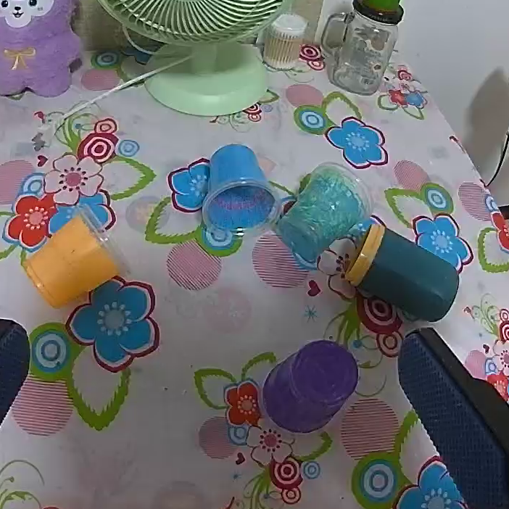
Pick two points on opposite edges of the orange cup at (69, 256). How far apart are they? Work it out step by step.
Physical size ≈ 6.0 cm
Edge pixels: (54, 233), (91, 290)
Size in pixels = √((91 − 54)² + (290 − 233)²) = 68 px
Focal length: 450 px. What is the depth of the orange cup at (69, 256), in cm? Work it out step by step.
Depth = focal length × physical size / size in pixels = 450 × 6.0 / 68 = 39.7 cm
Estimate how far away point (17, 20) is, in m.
0.499
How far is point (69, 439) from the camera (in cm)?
32.4
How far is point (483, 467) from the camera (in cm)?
6.2
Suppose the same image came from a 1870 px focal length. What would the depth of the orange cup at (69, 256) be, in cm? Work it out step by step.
Depth = focal length × physical size / size in pixels = 1870 × 6.0 / 68 = 165.0 cm
